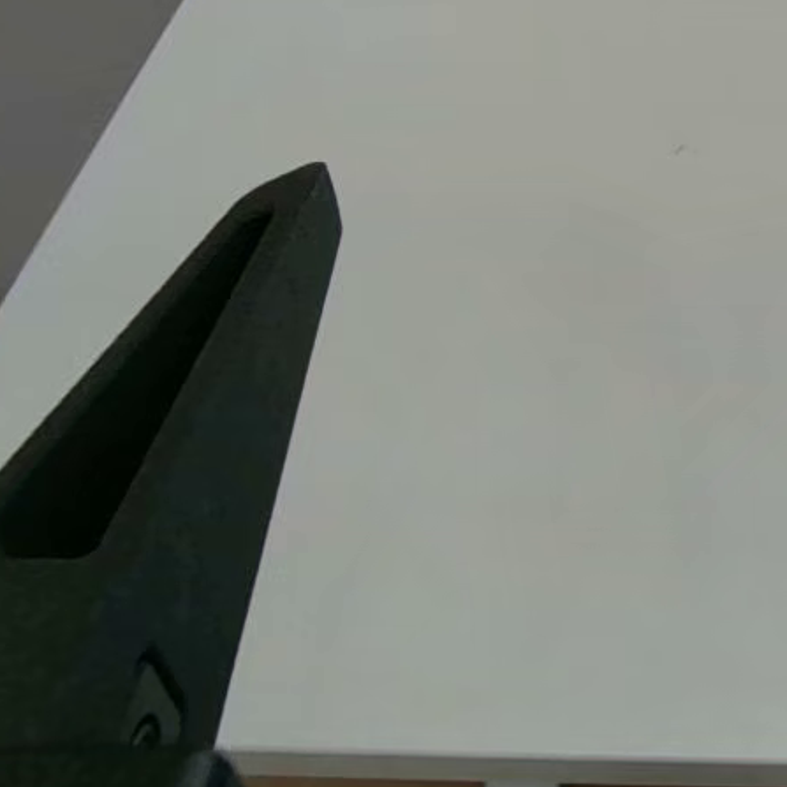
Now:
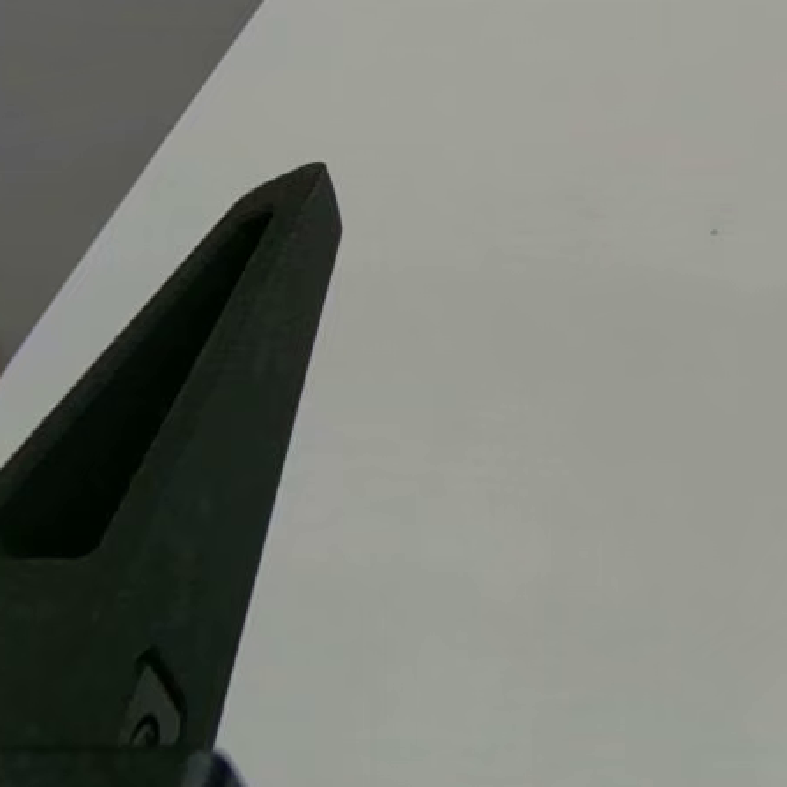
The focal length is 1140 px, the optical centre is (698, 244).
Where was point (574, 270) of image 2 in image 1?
[546, 190]
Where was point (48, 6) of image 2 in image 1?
out of view
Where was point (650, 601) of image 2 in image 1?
[628, 501]
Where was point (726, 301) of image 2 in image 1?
[693, 216]
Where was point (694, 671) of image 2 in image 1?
[670, 563]
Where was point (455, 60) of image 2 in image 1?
out of view
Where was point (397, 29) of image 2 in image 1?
out of view
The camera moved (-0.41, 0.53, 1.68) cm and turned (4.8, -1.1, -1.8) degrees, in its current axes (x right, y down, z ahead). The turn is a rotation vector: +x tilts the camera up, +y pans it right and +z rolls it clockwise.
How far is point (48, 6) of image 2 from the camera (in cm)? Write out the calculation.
Match in image 1: out of view, so can't triangulate
Depth by eye ≈ 75.0 cm
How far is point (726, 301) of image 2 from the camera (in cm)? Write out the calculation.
Match in image 1: (693, 216)
Lens distortion: small
Without the rotation = (693, 216) rotated by (-4.8, 1.1, 1.8) degrees = (714, 312)
Disparity in x = 714 − 726 = -12 px
Pixels from centre = 714 − 698 = 16 px
Depth = (focal length × move right − pixels from centre × move ahead) ÷ disparity = (1140 × (-0.41) − 16 × 1.68) ÷ (-12) = (-467.4 − 26.88) ÷ (-12) = -494.28 ÷ (-12) = 41.2 cm
